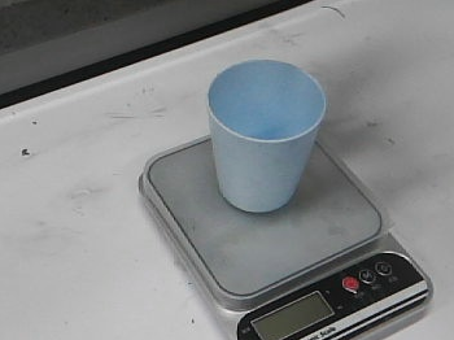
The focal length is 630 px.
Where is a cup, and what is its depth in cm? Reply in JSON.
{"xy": [266, 101], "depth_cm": 43.4}
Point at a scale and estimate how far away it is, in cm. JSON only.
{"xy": [309, 280], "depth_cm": 43.8}
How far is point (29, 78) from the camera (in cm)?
56.6
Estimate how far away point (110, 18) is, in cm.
55.0
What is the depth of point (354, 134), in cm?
55.8
